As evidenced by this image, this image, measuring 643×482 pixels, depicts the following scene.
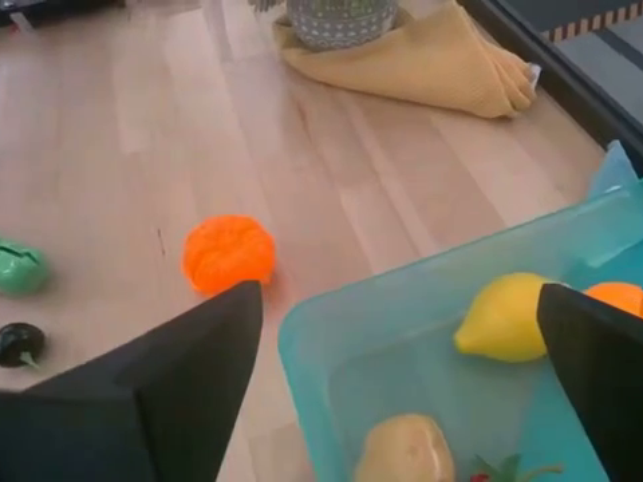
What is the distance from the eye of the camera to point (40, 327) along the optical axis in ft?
0.91

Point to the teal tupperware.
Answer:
(336,313)

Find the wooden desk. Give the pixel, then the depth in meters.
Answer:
[110,147], 0.359 meters

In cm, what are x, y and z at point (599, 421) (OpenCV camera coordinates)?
(5.5, 3.6, 8.0)

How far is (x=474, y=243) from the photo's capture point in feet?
0.63

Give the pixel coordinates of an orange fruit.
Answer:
(638, 305)

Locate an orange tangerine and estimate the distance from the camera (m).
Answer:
(229, 252), 0.247 m

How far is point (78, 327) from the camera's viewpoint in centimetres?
27.5

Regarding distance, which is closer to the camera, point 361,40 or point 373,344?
point 373,344

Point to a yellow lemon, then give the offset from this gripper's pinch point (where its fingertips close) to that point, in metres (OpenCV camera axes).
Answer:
[508,317], offset (0.070, 0.020, 0.095)

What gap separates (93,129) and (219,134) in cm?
11.0

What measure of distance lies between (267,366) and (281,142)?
17.2 centimetres

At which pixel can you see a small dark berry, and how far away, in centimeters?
(18, 343), 25.4 centimeters

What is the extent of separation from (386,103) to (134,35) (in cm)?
27.4

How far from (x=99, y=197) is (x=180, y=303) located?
0.12 metres

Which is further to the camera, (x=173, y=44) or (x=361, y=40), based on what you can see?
(x=173, y=44)

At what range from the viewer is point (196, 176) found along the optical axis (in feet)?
1.09

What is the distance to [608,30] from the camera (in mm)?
1705

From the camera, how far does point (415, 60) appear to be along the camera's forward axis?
0.34 m

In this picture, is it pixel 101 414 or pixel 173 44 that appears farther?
pixel 173 44

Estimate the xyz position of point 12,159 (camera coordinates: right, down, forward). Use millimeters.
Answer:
(-244, -65, 366)

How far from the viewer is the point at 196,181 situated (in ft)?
1.07

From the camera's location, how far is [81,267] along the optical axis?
0.30 metres
